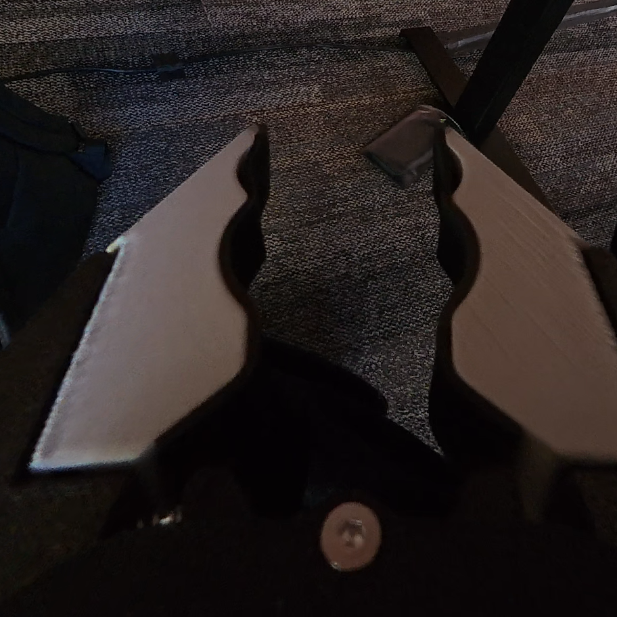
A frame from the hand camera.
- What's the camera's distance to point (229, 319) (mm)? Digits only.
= 83
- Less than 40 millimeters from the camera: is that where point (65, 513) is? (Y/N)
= N.
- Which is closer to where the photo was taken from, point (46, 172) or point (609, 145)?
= point (46, 172)
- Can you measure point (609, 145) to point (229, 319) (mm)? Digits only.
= 1256
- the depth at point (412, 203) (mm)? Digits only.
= 940
